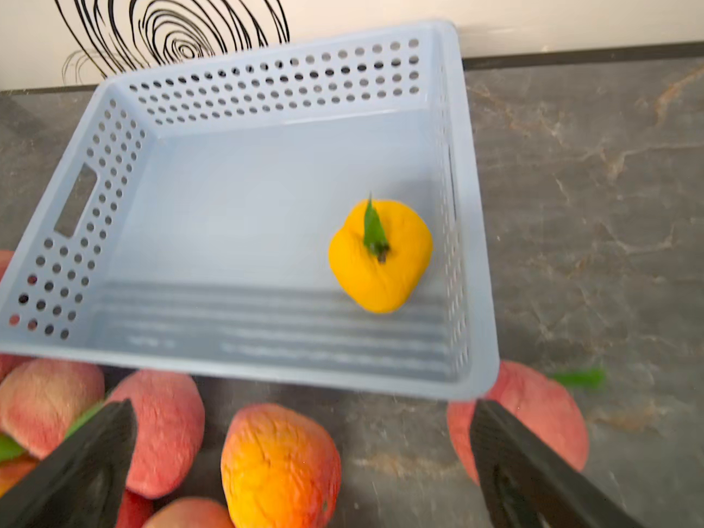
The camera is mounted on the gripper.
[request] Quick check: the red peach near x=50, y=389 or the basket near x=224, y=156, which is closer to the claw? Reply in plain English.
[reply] closer: the red peach
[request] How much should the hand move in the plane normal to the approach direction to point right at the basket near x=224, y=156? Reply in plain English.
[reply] It's 8.6 cm to the left and 3.8 cm down.
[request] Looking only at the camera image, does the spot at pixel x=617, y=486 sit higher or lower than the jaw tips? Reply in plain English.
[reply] In the camera image, the spot at pixel x=617, y=486 appears lower than the jaw tips.
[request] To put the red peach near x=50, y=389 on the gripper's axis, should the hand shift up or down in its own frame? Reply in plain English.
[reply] You'd move down.
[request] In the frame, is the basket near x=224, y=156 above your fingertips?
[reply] Yes.
